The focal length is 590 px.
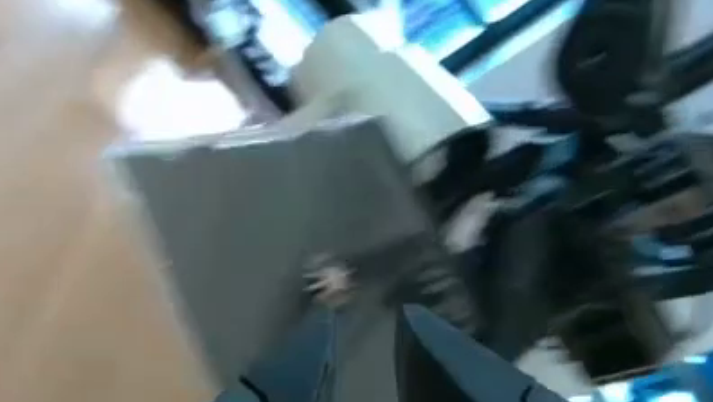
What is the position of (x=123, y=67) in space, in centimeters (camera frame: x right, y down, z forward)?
(-17.6, -10.0, 42.6)

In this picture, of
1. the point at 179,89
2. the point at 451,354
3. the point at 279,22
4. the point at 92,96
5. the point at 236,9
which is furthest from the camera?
the point at 279,22

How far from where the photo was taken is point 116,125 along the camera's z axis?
38.4 cm

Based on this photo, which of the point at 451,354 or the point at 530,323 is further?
the point at 530,323

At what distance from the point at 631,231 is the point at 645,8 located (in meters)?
0.15

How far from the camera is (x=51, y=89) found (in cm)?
35.0

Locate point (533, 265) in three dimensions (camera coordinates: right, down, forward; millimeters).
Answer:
(81, 30, 278)

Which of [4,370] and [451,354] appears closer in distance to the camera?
[451,354]

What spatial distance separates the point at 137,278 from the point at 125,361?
0.06 meters

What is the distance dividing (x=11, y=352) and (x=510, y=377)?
0.25 metres

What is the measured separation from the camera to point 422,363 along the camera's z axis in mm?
83

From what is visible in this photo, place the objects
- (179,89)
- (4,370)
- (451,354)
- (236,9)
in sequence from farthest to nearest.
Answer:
(236,9), (179,89), (4,370), (451,354)

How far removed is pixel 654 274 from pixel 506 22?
321.3cm

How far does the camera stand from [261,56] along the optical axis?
587 mm

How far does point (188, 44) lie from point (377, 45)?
0.19m

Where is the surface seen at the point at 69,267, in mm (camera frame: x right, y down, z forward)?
(-153, 35, 293)

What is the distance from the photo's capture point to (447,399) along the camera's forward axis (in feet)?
0.24

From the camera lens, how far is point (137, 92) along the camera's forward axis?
1.394 ft

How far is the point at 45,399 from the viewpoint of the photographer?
245 mm

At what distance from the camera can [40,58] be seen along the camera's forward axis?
356 millimetres

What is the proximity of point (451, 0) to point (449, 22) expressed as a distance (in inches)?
4.54

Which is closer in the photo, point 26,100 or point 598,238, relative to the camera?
point 598,238

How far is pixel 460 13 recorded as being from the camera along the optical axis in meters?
3.40
